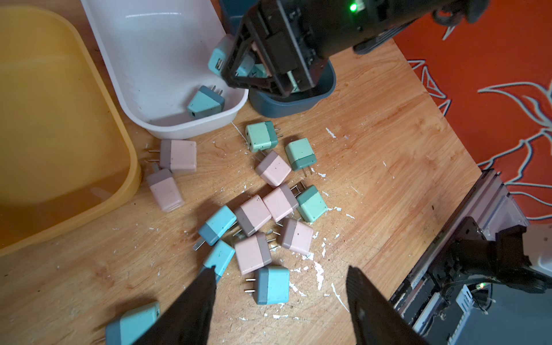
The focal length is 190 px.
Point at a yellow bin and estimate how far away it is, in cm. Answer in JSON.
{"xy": [59, 120], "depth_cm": 25.3}
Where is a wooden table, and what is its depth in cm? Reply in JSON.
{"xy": [388, 149], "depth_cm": 43.8}
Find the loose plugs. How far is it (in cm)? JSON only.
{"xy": [253, 214], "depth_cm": 27.7}
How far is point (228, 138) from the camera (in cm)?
32.4
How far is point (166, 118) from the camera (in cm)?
29.7
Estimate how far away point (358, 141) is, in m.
0.415
